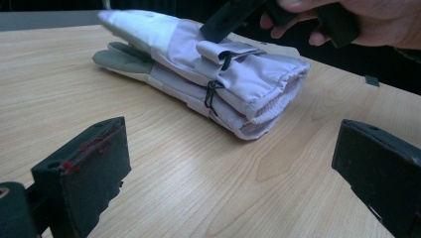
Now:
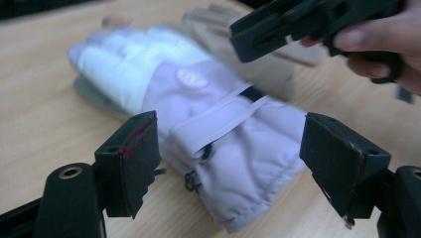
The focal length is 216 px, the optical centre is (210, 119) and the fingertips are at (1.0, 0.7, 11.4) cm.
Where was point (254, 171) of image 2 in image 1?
[266, 73]
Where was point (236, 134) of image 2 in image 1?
[247, 63]
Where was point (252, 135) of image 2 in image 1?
[260, 59]
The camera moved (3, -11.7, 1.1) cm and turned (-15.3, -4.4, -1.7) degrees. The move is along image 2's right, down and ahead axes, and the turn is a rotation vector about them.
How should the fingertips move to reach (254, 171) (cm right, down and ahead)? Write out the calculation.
In image 1: (266, 73)
Lens distortion: small
Corrected for the turn = (266, 73) rotated by (15.3, 4.4, 1.7) degrees = (293, 8)
Shift in y = 8 − 171 = -163 px
Pixels from centre = 8 − 119 = -111 px
Depth = (focal length × move down − pixels from centre × move ahead) / shift = (216 × (-11.7) − (-111) × 1.1) / (-163) = (-2527.2 − (-122.1)) / (-163) = -2405.1 / (-163) = 14.8 cm
Right of the camera = (x − centre x) × depth / focal length = (254 − 210) × 14.8 / 216 = 3.0 cm
Down from the camera = (y − centre y) × depth / focal length = (171 − 119) × 14.8 / 216 = 3.6 cm
From the fingertips = (right, down, depth) − fingertips = (3.0, 3.6, 14.8) − (1.0, 0.7, 11.4) = (2.0, 2.9, 3.4) cm
Between the fingers? no
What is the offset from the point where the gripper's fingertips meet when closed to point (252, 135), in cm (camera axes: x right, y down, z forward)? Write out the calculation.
In image 1: (260, 59)
Lens distortion: small
Corrected for the turn = (260, 59) rotated by (15.3, 4.4, 1.7) degrees = (288, -10)
Shift in y = -10 − 135 = -145 px
Pixels from centre = -10 − 119 = -129 px
Depth = (focal length × move down − pixels from centre × move ahead) / shift = (216 × (-11.7) − (-129) × 1.1) / (-145) = (-2527.2 − (-141.9)) / (-145) = -2385.3 / (-145) = 16.5 cm
Right of the camera = (x − centre x) × depth / focal length = (252 − 210) × 16.5 / 216 = 3.2 cm
Down from the camera = (y − centre y) × depth / focal length = (135 − 119) × 16.5 / 216 = 1.2 cm
From the fingertips = (right, down, depth) − fingertips = (3.2, 1.2, 16.5) − (1.0, 0.7, 11.4) = (2.2, 0.5, 5.1) cm
Between the fingers? no
